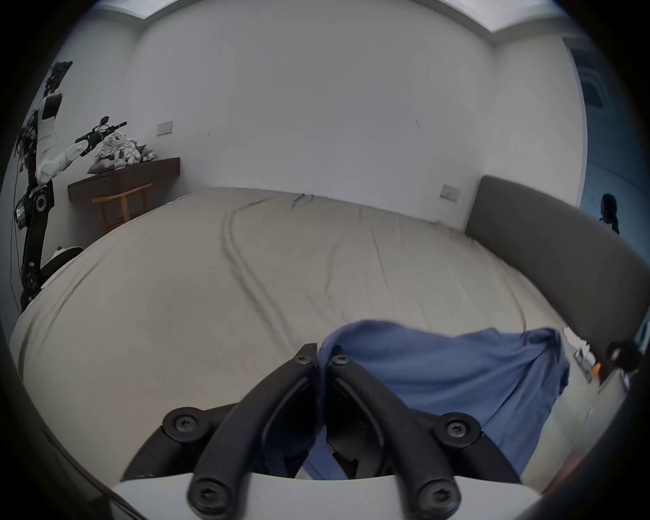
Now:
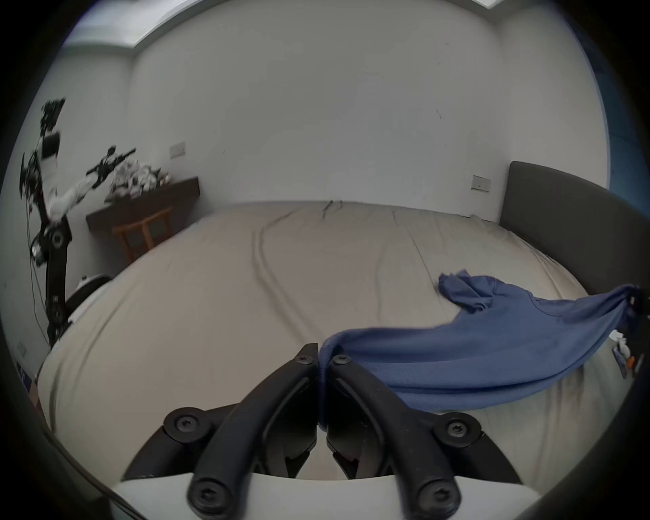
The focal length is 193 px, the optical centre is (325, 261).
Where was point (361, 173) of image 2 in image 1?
[335, 171]
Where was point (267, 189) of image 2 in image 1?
[244, 176]
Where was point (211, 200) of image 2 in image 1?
[189, 182]
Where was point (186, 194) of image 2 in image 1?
[167, 173]
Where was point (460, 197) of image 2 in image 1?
[429, 204]
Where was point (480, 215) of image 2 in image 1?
[446, 222]
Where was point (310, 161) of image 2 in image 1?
[288, 154]
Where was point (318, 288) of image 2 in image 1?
[276, 263]
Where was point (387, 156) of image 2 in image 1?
[362, 158]
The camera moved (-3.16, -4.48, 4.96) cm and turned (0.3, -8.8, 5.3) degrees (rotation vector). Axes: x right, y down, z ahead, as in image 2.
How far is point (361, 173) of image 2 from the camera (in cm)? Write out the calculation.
Same point in image 1: (335, 171)
Lens distortion: small
Corrected for the turn = (335, 171) rotated by (-0.3, 8.8, -5.3) degrees = (357, 169)
Parallax in x = 357 - 361 = -4 px, too small to triangulate
Estimated depth ≈ 106.4 cm
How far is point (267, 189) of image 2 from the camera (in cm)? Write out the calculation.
Same point in image 1: (244, 176)
Lens distortion: too large to triangulate
Estimated depth ≈ 114.8 cm
